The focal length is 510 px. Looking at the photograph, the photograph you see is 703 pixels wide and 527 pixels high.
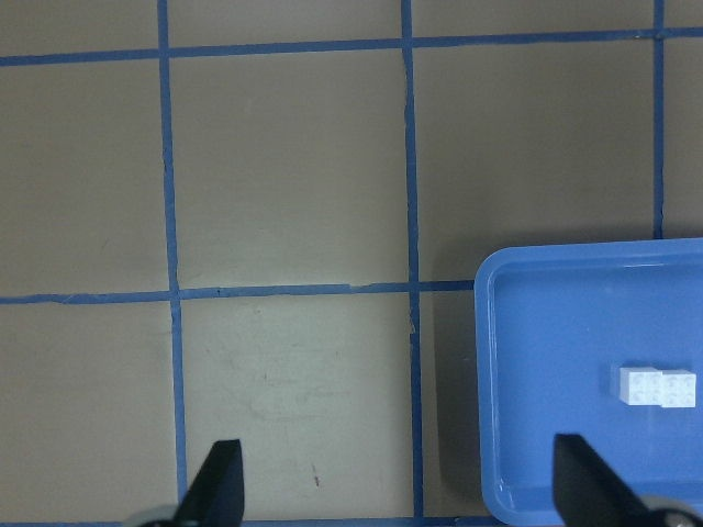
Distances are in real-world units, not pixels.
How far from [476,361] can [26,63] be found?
0.535m

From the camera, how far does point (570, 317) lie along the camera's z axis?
514 mm

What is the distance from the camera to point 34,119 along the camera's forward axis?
508 mm

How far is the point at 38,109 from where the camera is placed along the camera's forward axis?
507 mm

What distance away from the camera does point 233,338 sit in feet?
1.720

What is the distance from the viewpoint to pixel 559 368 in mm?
521

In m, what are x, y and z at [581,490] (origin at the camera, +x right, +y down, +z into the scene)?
(0.055, 0.057, 0.127)

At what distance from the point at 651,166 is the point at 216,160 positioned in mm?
424

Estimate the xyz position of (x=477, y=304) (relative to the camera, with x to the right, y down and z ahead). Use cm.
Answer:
(10.8, 4.0, 47.5)

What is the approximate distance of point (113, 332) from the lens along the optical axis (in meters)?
0.527

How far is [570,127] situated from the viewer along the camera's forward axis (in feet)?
1.620

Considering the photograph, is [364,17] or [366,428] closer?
[364,17]

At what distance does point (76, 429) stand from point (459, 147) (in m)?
0.491

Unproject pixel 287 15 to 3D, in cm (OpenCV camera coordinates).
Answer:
(-7.0, -23.5, 49.0)

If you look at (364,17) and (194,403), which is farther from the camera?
(194,403)

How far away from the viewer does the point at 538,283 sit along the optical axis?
0.511 metres

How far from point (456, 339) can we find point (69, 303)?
39.6 centimetres

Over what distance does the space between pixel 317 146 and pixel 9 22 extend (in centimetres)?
32.4

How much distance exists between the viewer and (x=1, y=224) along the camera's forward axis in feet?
1.706

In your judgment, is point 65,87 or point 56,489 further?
point 56,489

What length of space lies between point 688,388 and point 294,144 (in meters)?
0.454
